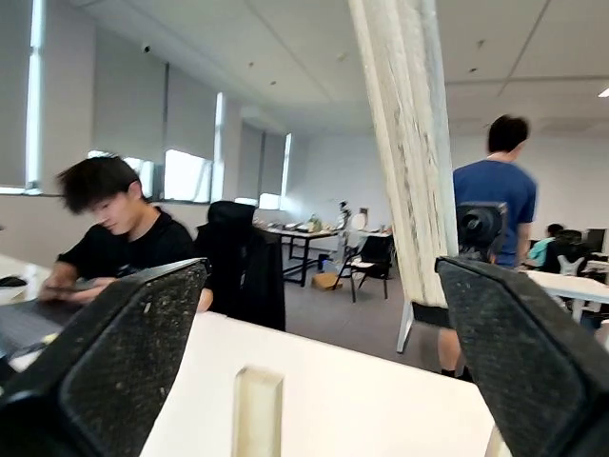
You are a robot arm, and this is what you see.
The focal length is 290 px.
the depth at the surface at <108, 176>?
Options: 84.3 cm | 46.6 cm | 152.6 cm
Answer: 84.3 cm
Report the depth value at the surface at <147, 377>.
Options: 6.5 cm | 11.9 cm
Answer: 6.5 cm
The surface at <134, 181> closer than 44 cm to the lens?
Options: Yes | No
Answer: No
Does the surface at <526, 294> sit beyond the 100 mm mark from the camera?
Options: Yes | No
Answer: No
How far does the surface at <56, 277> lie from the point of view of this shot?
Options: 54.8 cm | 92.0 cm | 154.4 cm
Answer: 92.0 cm
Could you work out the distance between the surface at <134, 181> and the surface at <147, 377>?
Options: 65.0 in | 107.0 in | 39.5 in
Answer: 39.5 in
